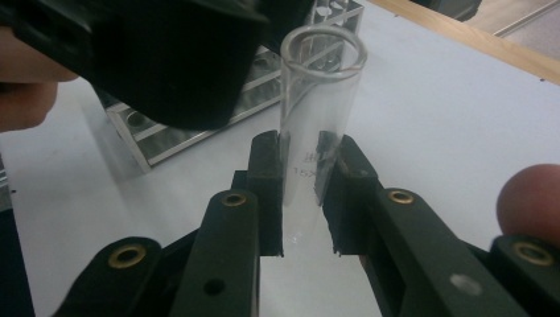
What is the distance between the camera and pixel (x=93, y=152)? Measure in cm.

around 25.6 cm

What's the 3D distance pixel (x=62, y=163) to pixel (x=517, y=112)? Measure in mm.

around 433 mm

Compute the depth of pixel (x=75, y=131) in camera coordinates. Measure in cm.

around 27.2 cm

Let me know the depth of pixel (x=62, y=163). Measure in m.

around 0.249 m

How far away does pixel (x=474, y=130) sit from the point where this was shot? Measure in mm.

around 272 mm

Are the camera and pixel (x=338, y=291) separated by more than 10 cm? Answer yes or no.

yes

